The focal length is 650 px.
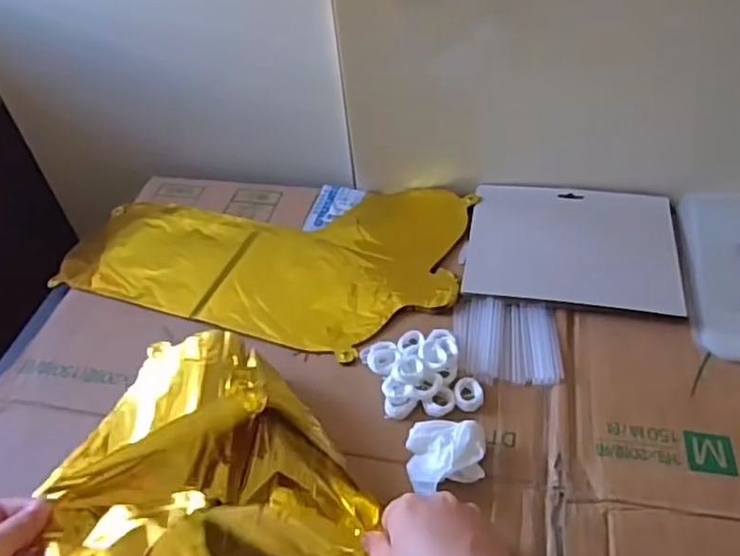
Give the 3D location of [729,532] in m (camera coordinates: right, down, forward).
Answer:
(0.241, 0.171, 0.431)

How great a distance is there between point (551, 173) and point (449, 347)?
0.281 metres

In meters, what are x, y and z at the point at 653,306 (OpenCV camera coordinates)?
(0.252, 0.025, 0.573)

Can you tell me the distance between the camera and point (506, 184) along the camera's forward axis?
2.333ft

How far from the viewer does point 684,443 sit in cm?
48.3

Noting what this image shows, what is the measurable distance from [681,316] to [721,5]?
0.286m

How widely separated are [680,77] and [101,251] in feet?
2.027

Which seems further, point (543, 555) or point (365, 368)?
point (365, 368)

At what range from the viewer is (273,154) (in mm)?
1075

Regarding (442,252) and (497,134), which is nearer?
(442,252)

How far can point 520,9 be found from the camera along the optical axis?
2.192 feet

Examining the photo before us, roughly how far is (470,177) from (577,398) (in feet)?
1.021

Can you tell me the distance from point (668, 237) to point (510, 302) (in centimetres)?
17.6

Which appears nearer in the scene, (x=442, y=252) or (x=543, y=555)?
(x=543, y=555)

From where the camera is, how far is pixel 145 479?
1.466 feet

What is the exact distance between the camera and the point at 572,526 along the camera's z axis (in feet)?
1.464

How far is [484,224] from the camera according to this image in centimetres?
65.4

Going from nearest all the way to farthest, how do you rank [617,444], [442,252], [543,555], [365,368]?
[543,555] < [617,444] < [365,368] < [442,252]

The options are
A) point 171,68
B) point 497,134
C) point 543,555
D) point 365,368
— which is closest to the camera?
point 543,555

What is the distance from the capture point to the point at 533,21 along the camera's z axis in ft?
2.196

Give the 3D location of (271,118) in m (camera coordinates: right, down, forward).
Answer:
(-0.158, -0.257, 1.045)

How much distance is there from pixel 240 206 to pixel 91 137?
1.163 ft

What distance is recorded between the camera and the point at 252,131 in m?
1.050
